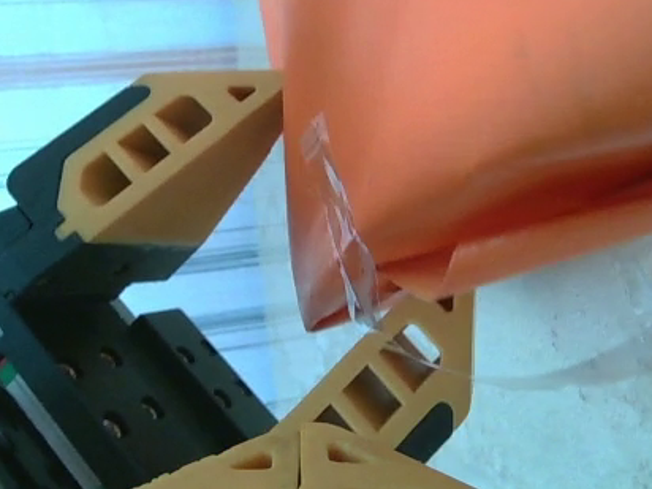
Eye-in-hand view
camera range to the spot at [352, 146]:
0.102 m
direct distance the spot at [352, 146]–the spot at [225, 396]:
0.094 m
proximity winner the spot at [225, 396] vs the spot at [125, 5]:
the spot at [225, 396]
the spot at [516, 68] z distance from camera:
0.063 m
nearest to cam (the spot at [507, 15]|the spot at [64, 138]):
the spot at [507, 15]
the spot at [507, 15] to the spot at [64, 138] straight line:
0.110 m
the spot at [516, 68] ↔ the spot at [125, 5] distance:
0.691 m
the spot at [429, 439] camera range:
0.125 m
